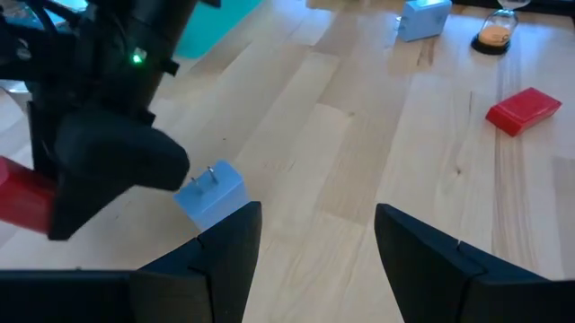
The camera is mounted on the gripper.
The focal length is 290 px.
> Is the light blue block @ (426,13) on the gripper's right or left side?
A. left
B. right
B
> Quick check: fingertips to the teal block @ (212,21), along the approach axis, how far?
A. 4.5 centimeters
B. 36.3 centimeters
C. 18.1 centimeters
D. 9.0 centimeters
B
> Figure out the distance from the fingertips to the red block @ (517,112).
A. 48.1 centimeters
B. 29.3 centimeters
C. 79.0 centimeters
B
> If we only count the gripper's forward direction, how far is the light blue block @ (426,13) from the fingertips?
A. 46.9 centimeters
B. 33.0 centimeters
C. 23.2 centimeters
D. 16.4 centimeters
B
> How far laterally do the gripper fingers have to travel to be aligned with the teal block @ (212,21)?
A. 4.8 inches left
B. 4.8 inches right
A
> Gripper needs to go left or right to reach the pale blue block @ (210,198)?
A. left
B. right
A
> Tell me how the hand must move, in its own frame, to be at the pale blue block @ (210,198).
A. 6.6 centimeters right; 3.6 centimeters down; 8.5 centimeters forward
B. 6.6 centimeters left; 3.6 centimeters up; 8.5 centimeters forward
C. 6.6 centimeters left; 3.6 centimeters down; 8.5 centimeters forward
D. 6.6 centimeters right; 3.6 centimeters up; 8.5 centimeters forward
C
